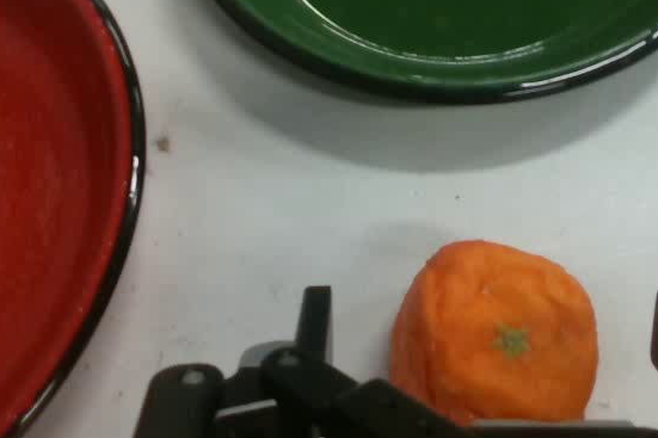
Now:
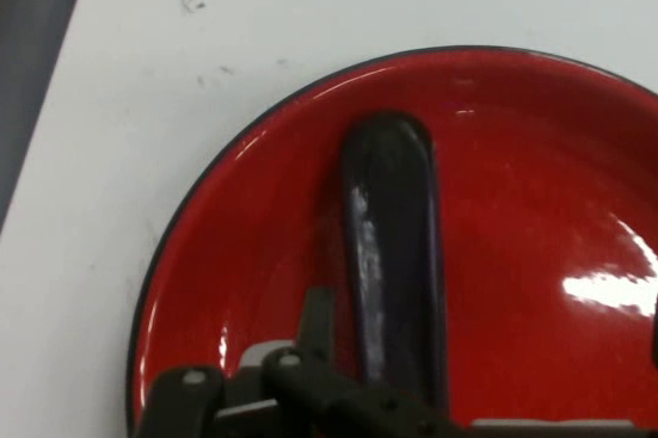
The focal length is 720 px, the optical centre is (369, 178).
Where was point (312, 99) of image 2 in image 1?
out of view
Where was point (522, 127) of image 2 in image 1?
out of view
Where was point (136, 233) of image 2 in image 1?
out of view
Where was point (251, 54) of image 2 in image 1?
out of view
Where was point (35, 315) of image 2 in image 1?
out of view
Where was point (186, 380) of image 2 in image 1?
on the gripper
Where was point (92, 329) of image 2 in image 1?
out of view
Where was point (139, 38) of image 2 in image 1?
out of view
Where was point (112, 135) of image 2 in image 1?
out of view
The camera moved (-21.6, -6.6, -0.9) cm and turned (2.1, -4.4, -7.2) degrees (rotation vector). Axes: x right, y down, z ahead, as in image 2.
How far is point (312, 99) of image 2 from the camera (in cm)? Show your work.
In image 1: out of view, so can't triangulate
Estimated depth: about 29.1 cm
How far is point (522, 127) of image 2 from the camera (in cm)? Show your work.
In image 1: out of view, so can't triangulate
Estimated depth: about 30.9 cm
